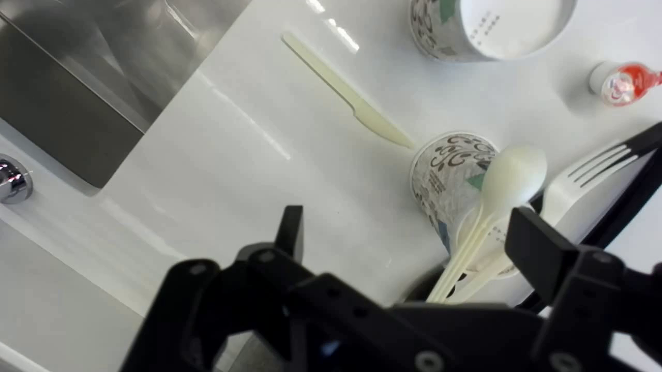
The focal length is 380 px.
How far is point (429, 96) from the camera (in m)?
0.33
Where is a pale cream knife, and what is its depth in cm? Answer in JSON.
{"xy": [366, 114], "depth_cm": 34.0}
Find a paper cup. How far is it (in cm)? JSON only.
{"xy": [465, 30], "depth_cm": 20.6}
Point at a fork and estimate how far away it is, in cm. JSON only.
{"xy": [585, 174], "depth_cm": 24.0}
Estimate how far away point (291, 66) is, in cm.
32.7
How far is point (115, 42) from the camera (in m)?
0.33
